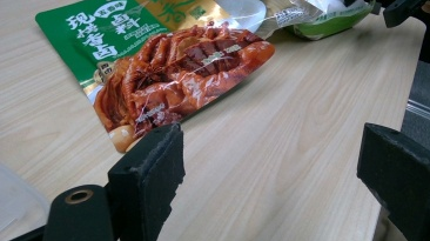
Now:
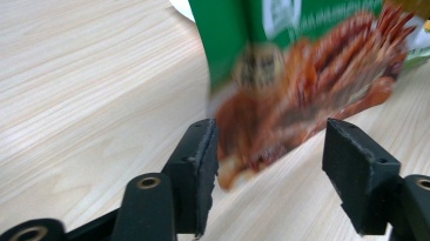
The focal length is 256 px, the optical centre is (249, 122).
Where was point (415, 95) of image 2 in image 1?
[343, 51]
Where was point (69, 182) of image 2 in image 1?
[40, 132]
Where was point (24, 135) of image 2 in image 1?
out of view
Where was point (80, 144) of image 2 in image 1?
[48, 105]
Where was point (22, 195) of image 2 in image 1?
out of view
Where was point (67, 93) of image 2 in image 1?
[34, 70]
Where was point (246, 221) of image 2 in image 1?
[197, 147]
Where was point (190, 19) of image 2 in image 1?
hidden
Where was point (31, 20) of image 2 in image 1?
out of view
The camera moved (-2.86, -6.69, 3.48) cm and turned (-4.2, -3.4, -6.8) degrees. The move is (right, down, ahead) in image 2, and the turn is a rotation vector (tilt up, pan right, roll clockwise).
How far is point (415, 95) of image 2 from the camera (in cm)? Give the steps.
Same point in image 1: (343, 51)
Lens distortion: small
Corrected for the turn = (343, 51) rotated by (4.2, 3.4, 6.8) degrees = (372, 42)
Parallax in y = 42 - 95 = -53 px
Pixels from centre = 42 - 122 = -80 px
Depth = (focal length * move down - pixels from centre * move ahead) / parallax = (256 * (-6.69) - (-80) * 3.48) / (-53) = (-1712.64 - (-278.4)) / (-53) = -1434.24 / (-53) = 27.1 cm
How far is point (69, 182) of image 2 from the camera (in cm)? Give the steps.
Same point in image 1: (40, 132)
Lens distortion: small
Corrected for the turn = (40, 132) rotated by (4.2, 3.4, 6.8) degrees = (65, 90)
Parallax in y = 90 - 182 = -92 px
Pixels from centre = 90 - 122 = -32 px
Depth = (focal length * move down - pixels from centre * move ahead) / parallax = (256 * (-6.69) - (-32) * 3.48) / (-92) = (-1712.64 - (-111.36)) / (-92) = -1601.28 / (-92) = 17.4 cm
